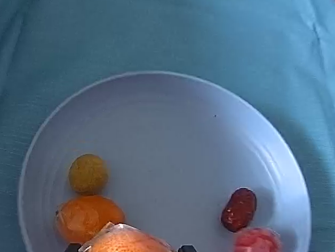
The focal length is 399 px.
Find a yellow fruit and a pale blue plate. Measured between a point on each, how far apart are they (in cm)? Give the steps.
Yellow fruit: pixel (87, 174), depth ≈ 25.6 cm
Pale blue plate: pixel (171, 132), depth ≈ 29.3 cm
Offset in the image plane ≈ 6.4 cm
Depth offset = 29.3 - 25.6 = 3.7 cm
Straight-line distance = √(offset in the image plane² + depth offset²) = √(6.4² + 3.7²) = 7.4 cm
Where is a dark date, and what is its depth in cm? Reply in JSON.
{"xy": [238, 210], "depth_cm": 26.0}
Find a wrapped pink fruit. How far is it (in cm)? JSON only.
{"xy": [257, 247], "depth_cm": 24.2}
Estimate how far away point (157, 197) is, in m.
0.271
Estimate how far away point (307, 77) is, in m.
0.360
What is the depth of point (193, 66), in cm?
34.3
